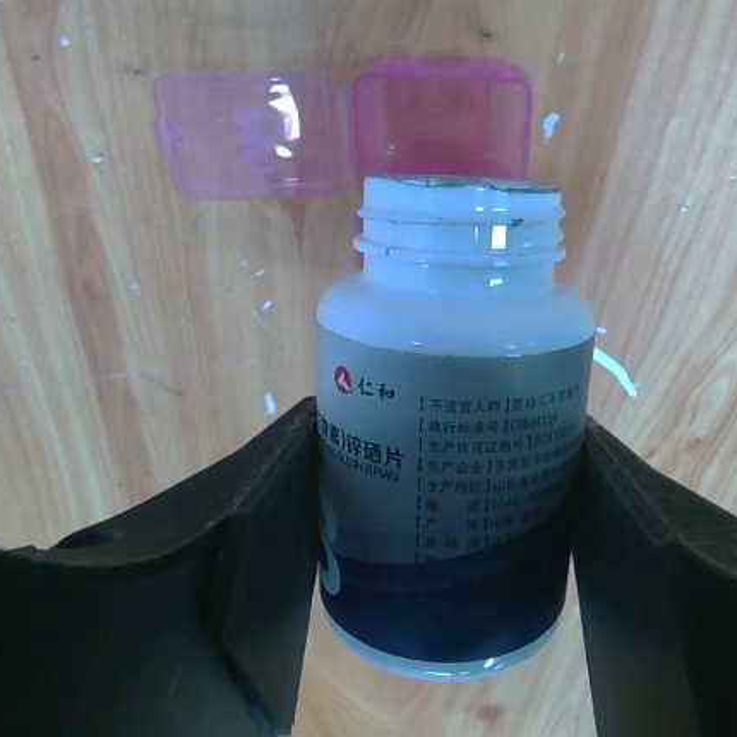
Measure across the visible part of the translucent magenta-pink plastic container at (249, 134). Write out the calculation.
Actual size ≈ 8.3 cm
Edges: (159, 142), (530, 116)
Size in pixels = √((530 - 159)² + (142 - 116)²) = 372 px
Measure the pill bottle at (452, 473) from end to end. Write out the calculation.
Actual size ≈ 8.4 cm
Edges: (448, 677), (458, 179)
Size in pixels = √((458 - 448)² + (677 - 179)²) = 498 px
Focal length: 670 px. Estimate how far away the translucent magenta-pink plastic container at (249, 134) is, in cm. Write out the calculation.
Distance from the camera = focal length × actual size / size in pixels = 670 × 8.3 / 372 = 14.9 cm
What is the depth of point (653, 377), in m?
0.199
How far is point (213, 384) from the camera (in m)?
0.218
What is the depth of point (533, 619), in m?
0.119
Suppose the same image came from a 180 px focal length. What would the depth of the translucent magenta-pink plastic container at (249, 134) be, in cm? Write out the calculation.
Distance from the camera = focal length × actual size / size in pixels = 180 × 8.3 / 372 = 4.0 cm
